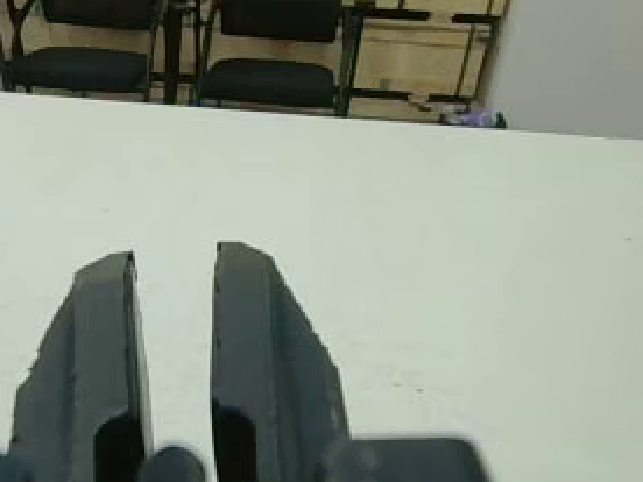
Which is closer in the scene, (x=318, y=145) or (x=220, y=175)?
(x=220, y=175)

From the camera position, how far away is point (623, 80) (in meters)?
2.497

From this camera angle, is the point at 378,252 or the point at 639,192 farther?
the point at 639,192

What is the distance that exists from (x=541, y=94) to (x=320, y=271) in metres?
2.521

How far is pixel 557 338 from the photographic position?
332mm

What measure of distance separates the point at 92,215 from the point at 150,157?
0.120 m

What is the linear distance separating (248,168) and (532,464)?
1.010 feet

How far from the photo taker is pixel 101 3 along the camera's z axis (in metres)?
2.412

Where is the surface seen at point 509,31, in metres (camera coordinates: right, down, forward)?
(0.661, -0.754, 2.751)

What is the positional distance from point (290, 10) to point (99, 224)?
2.307m

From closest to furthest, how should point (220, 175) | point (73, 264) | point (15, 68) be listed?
point (73, 264)
point (220, 175)
point (15, 68)

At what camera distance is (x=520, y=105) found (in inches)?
109.34

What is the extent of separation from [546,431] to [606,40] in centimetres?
249.4

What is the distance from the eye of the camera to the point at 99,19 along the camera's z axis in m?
2.427

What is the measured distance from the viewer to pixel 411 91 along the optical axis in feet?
9.215

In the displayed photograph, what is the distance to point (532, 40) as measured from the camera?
268.1 centimetres

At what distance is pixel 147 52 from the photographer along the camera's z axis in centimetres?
248.7

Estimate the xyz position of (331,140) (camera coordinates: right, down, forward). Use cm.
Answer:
(0.7, -8.1, 58.1)

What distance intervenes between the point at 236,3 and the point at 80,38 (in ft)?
1.913

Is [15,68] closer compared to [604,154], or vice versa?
[604,154]

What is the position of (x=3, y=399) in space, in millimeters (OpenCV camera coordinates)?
(-114, 57, 232)

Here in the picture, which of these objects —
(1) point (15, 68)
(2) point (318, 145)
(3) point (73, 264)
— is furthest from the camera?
(1) point (15, 68)

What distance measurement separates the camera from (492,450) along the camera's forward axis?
9.91 inches
